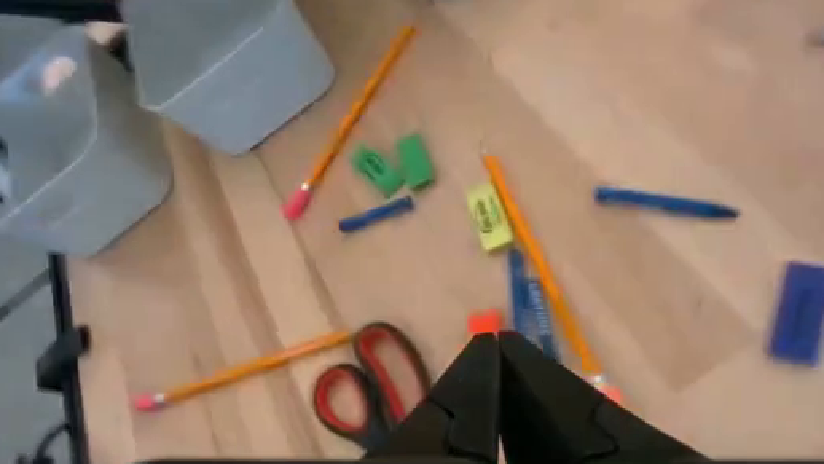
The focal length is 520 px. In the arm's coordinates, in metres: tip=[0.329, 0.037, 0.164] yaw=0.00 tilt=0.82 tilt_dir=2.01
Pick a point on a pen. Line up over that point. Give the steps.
Pen: pixel (617, 196)
Spot straight below the gripper: (607, 415)
Offset right in the image ≈ 0.018 m
Offset up in the image ≈ 0.120 m
Image right, in the arm's axes = (cos(yaw), sin(yaw)) = (cos(0.00), sin(0.00)) = (1.000, 0.000)
Image up, in the arm's axes = (-sin(yaw), cos(yaw)) = (0.000, 1.000)
Move = offset right × image right + offset up × image up = 0.018 × (1.000, 0.000) + 0.120 × (0.000, 1.000) = (0.018, 0.120) m
Target = tip + move = (0.329, 0.037) + (0.018, 0.120) = (0.347, 0.157) m
Distance to move = √(0.018² + 0.120²) = 0.121 m
Lined up before moving (within 0.02 m)? 0.121 ≥ 0.02, so no
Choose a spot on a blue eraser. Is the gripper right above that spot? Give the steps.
Blue eraser: pixel (808, 287)
Spot straight below the gripper: (607, 415)
Offset right in the image ≈ 0.099 m
Offset up in the image ≈ 0.055 m
Image right, in the arm's axes = (cos(yaw), sin(yaw)) = (cos(0.00), sin(0.00)) = (1.000, 0.000)
Image up, in the arm's axes = (-sin(yaw), cos(yaw)) = (0.000, 1.000)
Move = offset right × image right + offset up × image up = 0.099 × (1.000, 0.000) + 0.055 × (0.000, 1.000) = (0.099, 0.055) m
Target = tip + move = (0.329, 0.037) + (0.099, 0.055) = (0.428, 0.092) m
Distance to move = √(0.099² + 0.055²) = 0.113 m
Lined up (within 0.02 m)? 0.113 ≥ 0.02, so no
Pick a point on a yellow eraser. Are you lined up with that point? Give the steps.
Yellow eraser: pixel (482, 196)
Spot straight below the gripper: (607, 415)
Offset right in the image ≈ -0.063 m
Offset up in the image ≈ 0.136 m
Image right, in the arm's axes = (cos(yaw), sin(yaw)) = (cos(0.00), sin(0.00)) = (1.000, 0.000)
Image up, in the arm's axes = (-sin(yaw), cos(yaw)) = (0.000, 1.000)
Move = offset right × image right + offset up × image up = -0.063 × (1.000, 0.000) + 0.136 × (0.000, 1.000) = (-0.063, 0.136) m
Target = tip + move = (0.329, 0.037) + (-0.063, 0.136) = (0.266, 0.173) m
Distance to move = √((-0.063)² + 0.136²) = 0.150 m
Lined up (within 0.02 m)? 0.150 ≥ 0.02, so no
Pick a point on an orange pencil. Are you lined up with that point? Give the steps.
Orange pencil: pixel (152, 402)
Spot straight below the gripper: (607, 415)
Offset right in the image ≈ -0.317 m
Offset up in the image ≈ 0.015 m
Image right, in the arm's axes = (cos(yaw), sin(yaw)) = (cos(0.00), sin(0.00)) = (1.000, 0.000)
Image up, in the arm's axes = (-sin(yaw), cos(yaw)) = (0.000, 1.000)
Move = offset right × image right + offset up × image up = -0.317 × (1.000, 0.000) + 0.015 × (0.000, 1.000) = (-0.317, 0.015) m
Target = tip + move = (0.329, 0.037) + (-0.317, 0.015) = (0.012, 0.052) m
Distance to move = √((-0.317)² + 0.015²) = 0.317 m
Lined up (within 0.02 m)? 0.317 ≥ 0.02, so no
